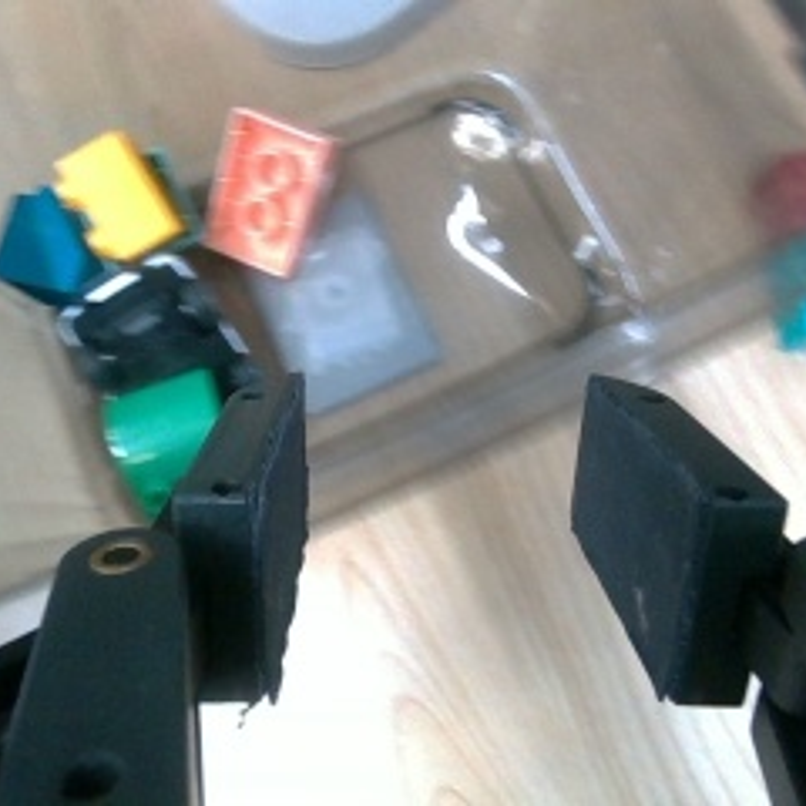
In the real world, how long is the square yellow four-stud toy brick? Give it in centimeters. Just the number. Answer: 3.4
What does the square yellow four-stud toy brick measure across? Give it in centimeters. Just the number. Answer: 2.3
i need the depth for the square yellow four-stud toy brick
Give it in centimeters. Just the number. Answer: 20.7
